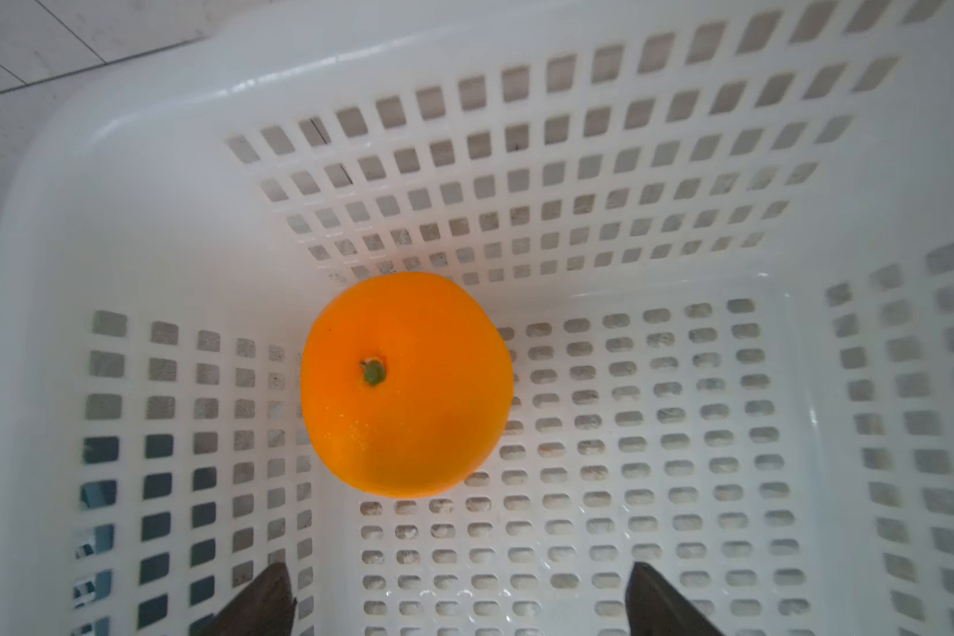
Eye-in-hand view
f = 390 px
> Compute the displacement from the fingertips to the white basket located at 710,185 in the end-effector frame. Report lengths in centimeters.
right 8.2 cm, up 7.8 cm, forward 7.3 cm
